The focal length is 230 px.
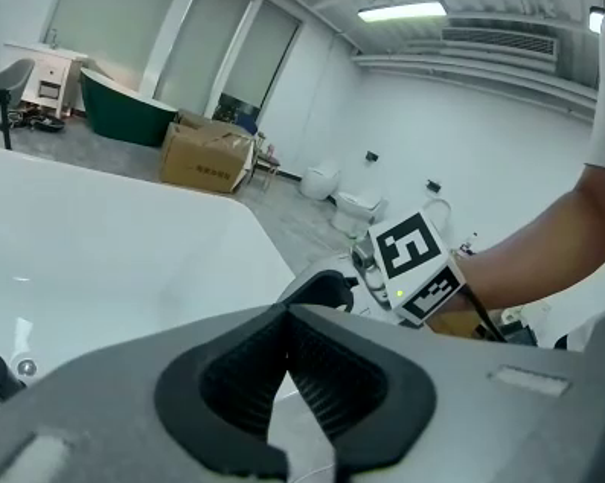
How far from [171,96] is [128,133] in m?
1.03

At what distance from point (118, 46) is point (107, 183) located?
3.23 m

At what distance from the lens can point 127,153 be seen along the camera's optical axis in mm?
1941

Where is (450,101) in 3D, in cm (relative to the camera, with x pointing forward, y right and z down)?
(255.4, 212.0, -184.7)

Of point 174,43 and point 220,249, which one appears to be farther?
point 174,43

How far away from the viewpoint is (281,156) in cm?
396.7

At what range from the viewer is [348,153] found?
3933 millimetres

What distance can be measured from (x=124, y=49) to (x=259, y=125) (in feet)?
7.85

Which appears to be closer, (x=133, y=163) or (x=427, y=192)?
(x=133, y=163)

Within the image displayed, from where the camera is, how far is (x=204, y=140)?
6.222 ft

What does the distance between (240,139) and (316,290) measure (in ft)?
7.27

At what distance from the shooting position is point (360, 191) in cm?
375.5

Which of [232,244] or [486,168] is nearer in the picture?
[232,244]

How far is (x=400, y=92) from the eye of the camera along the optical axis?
10.246 ft

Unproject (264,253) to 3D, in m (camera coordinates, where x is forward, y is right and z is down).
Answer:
(0.751, -0.124, 0.041)

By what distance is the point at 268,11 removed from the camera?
2.42 metres

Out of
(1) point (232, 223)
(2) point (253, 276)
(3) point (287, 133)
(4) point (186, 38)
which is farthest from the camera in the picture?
(3) point (287, 133)

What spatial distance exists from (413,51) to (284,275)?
3.81m

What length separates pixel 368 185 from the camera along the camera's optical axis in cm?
363.8

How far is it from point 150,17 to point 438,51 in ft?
13.01

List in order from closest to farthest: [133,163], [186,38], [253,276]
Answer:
[253,276] → [133,163] → [186,38]

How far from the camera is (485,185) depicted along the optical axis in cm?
233.8

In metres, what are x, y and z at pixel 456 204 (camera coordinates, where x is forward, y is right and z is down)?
(2.619, 1.941, -0.394)
